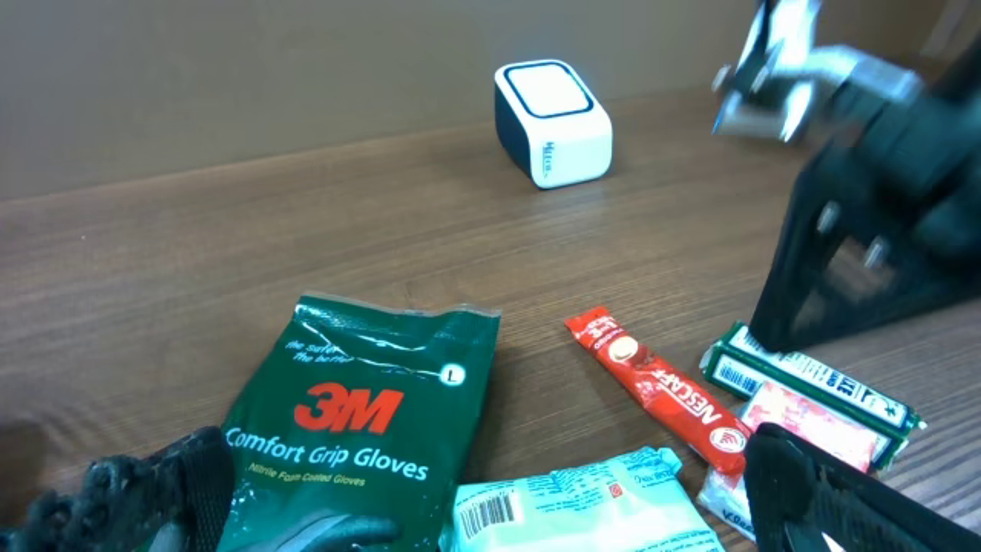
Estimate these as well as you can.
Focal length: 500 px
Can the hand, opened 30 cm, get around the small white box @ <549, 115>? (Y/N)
Y
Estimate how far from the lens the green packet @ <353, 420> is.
25.6 cm
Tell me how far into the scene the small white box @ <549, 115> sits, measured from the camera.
46.7 cm
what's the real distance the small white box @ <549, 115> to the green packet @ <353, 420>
33.3 cm
